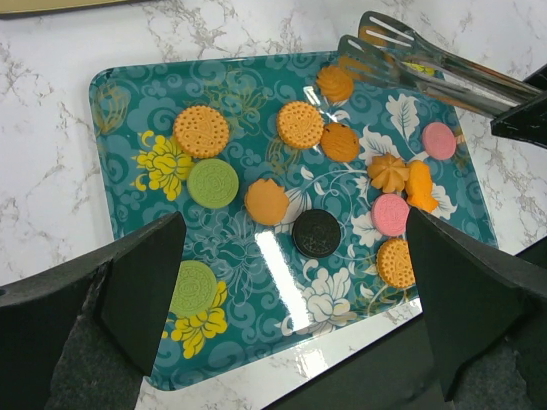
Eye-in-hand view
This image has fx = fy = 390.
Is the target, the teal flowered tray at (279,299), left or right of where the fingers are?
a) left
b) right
a) left
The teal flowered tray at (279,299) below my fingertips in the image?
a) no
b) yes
b) yes
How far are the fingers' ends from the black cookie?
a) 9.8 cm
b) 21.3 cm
b) 21.3 cm
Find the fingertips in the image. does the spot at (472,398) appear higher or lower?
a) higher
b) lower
b) lower
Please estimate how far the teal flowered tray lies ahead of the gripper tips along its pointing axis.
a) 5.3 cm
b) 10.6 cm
a) 5.3 cm
